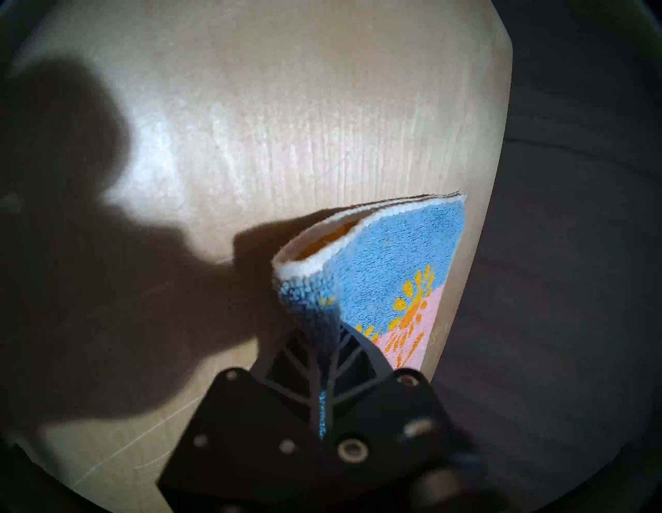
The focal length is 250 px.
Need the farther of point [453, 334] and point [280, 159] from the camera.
point [453, 334]

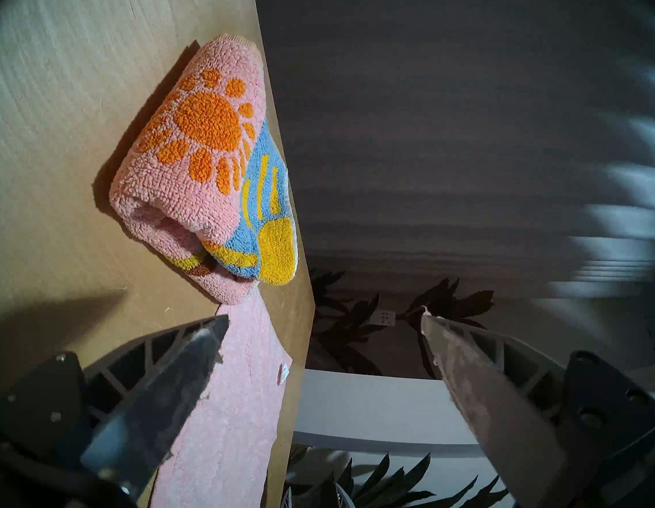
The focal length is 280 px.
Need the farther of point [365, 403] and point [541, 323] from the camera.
point [541, 323]

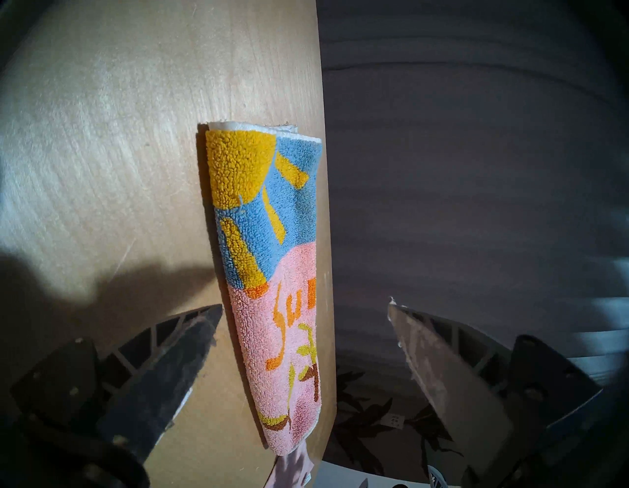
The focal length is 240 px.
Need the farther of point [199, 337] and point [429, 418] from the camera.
point [429, 418]

